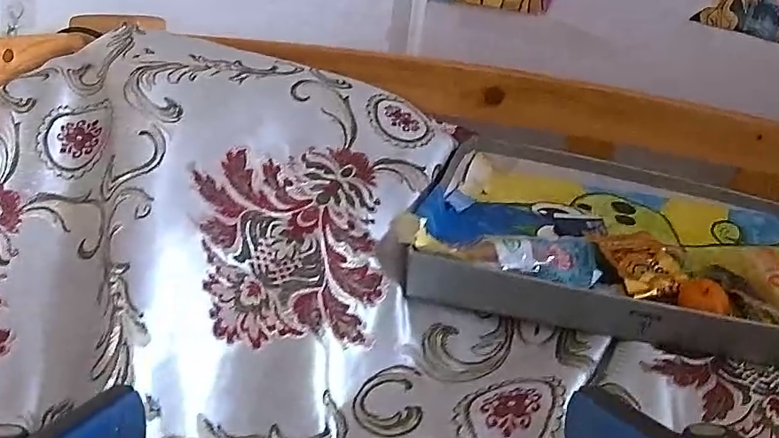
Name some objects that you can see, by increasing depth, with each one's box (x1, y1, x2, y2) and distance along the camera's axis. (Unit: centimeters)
orange fruit: [677, 278, 734, 316], 40.1 cm
gold snack wrapper: [596, 232, 685, 301], 43.6 cm
clear blue plastic wrapper: [430, 236, 602, 289], 47.2 cm

